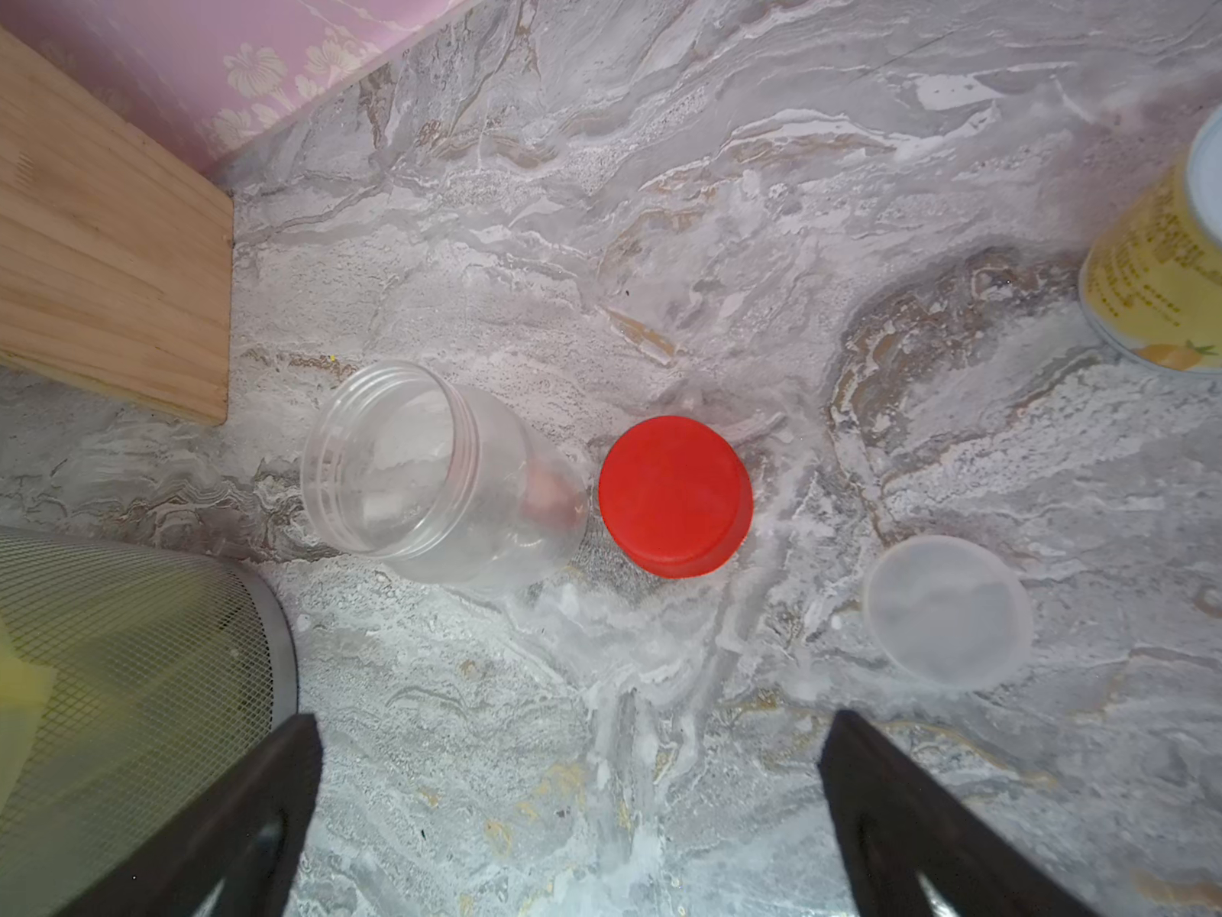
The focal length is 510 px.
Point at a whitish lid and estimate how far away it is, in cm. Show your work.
Pixel: (945, 607)
Edge pixels: (916, 677), (982, 546)
Apparent size = sqrt((982 - 916)^2 + (677 - 546)^2) = 147 px
Actual size ≈ 5.7 cm
Distance = focal length * actual size / apparent size = 510 * 5.7 / 147 = 19.8 cm
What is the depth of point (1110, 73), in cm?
23.6
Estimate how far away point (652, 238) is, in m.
0.299
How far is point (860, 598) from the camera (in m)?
0.223
